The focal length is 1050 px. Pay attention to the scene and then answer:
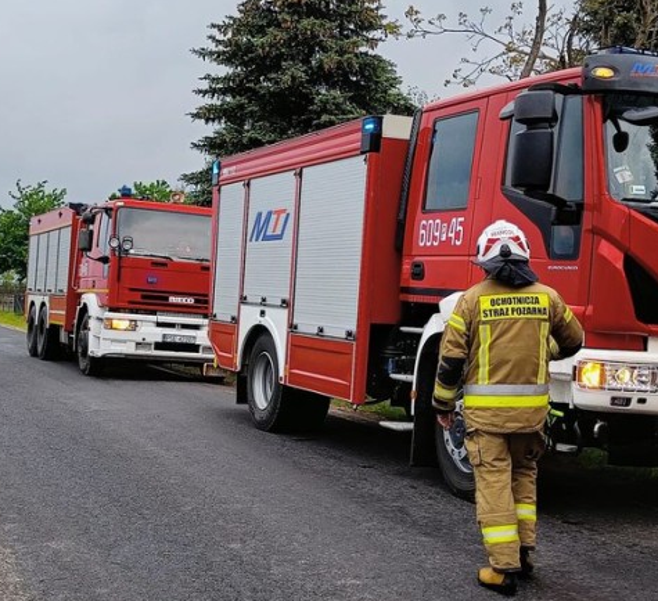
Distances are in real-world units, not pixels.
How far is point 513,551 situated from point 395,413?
755cm

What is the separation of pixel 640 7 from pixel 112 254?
1048 centimetres

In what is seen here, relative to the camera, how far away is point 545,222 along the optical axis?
6647 mm

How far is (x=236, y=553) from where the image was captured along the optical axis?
5.72 m

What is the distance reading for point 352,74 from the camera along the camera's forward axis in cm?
2432

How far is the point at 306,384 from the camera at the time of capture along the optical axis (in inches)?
372

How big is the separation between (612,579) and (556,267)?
2.02 meters

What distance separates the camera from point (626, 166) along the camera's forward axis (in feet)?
21.0

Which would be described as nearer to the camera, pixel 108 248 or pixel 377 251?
pixel 377 251

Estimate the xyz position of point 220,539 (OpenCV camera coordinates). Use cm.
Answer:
(-62, 138, 602)

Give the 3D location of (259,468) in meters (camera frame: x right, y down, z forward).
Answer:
(-0.55, 1.35, 8.37)

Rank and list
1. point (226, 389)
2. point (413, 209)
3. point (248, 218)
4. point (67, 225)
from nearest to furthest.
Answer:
point (413, 209)
point (248, 218)
point (226, 389)
point (67, 225)

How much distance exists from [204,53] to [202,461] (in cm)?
1807

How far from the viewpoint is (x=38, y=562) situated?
5.48 m

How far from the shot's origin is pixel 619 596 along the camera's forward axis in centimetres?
508

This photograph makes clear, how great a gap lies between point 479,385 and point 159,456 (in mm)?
4196

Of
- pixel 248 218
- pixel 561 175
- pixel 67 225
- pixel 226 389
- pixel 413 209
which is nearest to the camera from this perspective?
pixel 561 175

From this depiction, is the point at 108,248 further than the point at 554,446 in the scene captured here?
Yes

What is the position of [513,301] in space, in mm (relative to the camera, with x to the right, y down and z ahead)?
(929, 4, 5295)

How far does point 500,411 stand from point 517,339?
0.37m

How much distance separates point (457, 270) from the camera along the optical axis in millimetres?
7458

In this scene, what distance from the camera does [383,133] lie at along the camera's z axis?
27.4 ft
